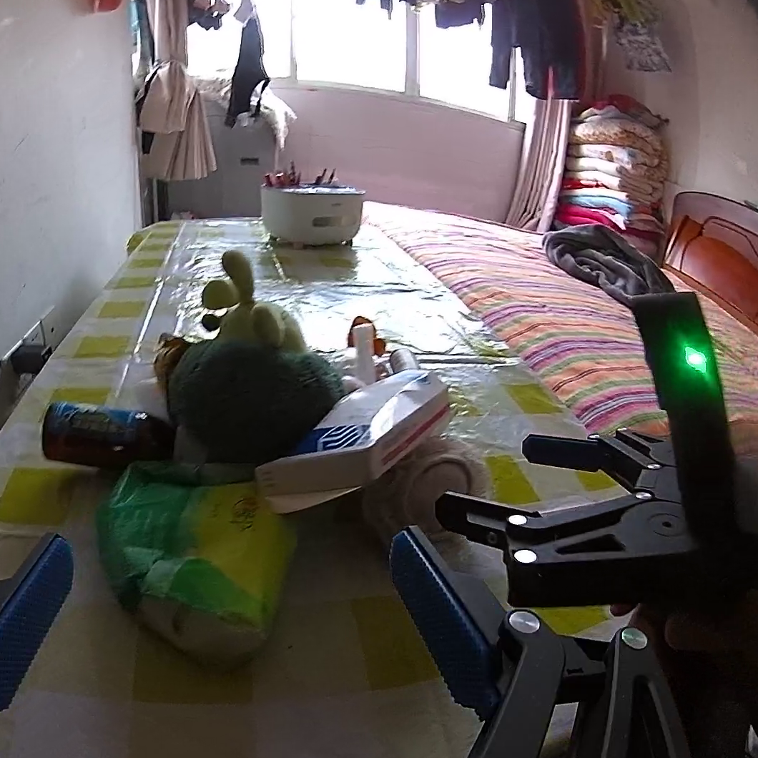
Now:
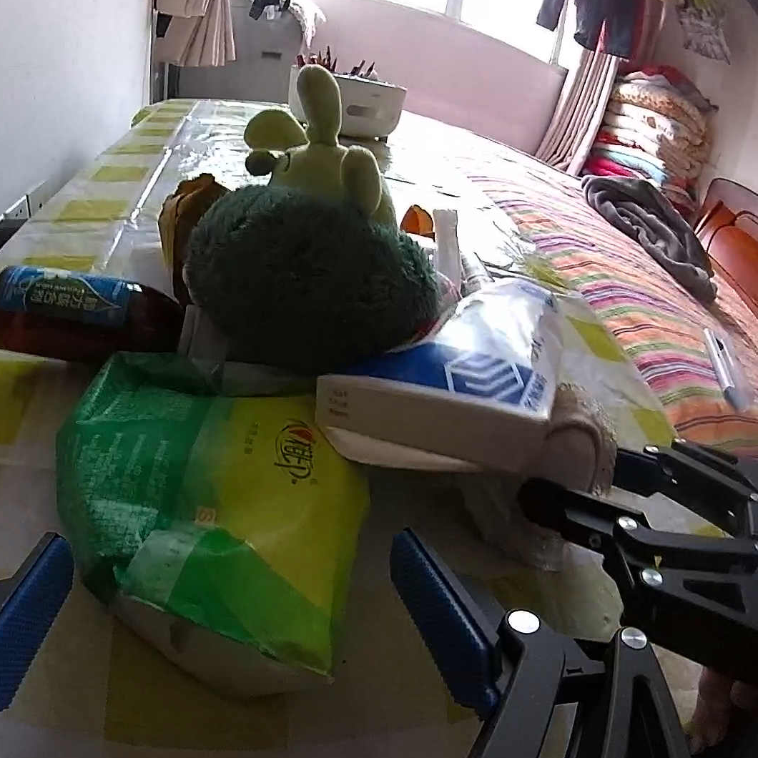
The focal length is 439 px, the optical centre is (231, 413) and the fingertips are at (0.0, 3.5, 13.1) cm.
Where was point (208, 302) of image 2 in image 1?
[188, 423]
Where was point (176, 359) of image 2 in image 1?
[172, 464]
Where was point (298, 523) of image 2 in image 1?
[243, 551]
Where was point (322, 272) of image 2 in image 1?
[246, 392]
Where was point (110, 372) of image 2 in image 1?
[129, 475]
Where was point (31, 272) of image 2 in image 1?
[70, 407]
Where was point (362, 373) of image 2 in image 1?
[281, 457]
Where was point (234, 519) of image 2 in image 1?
[206, 552]
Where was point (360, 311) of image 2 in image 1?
[273, 412]
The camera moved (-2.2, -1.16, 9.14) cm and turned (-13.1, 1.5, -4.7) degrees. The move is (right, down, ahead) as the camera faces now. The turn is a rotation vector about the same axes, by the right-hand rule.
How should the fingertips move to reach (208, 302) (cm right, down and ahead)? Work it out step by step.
Same point in image 1: (188, 423)
Lens distortion: small
With the camera's turn undone = (188, 423) rotated by (13.1, -1.5, 4.7) degrees = (179, 317)
Shift in x = 179 − 208 = -29 px
Pixels from centre = 179 − 231 = -52 px
Depth = (focal length × move right − pixels from centre × move ahead) ÷ shift = (439 × (-2.2) − (-52) × 9.14) ÷ (-29) = (-965.8 − (-475.28)) ÷ (-29) = -490.52 ÷ (-29) = 16.9 cm
Right of the camera = (x − centre x) × depth ÷ focal length = (208 − 231) × 16.9 ÷ 439 = -0.9 cm
Down from the camera = (y − centre y) × depth ÷ focal length = (302 − 413) × 16.9 ÷ 439 = -4.3 cm
Offset = (right, down, depth) − fingertips = (-0.9, -4.3, 16.9) − (0.0, 3.5, 13.1) = (-0.9, -7.8, 3.8) cm
Between the fingers? no
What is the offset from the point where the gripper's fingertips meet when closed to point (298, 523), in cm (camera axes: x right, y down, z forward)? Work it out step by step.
Same point in image 1: (243, 551)
Lens distortion: too large to triangulate
Estimated depth ≈ 11.6 cm
Right of the camera = (x − centre x) × depth ÷ focal length = (298 − 231) × 11.6 ÷ 439 = 1.8 cm
Down from the camera = (y − centre y) × depth ÷ focal length = (523 − 413) × 11.6 ÷ 439 = 2.9 cm
Offset = (right, down, depth) − fingertips = (1.8, 2.9, 11.6) − (0.0, 3.5, 13.1) = (1.8, -0.6, -1.5) cm
Between the fingers? yes
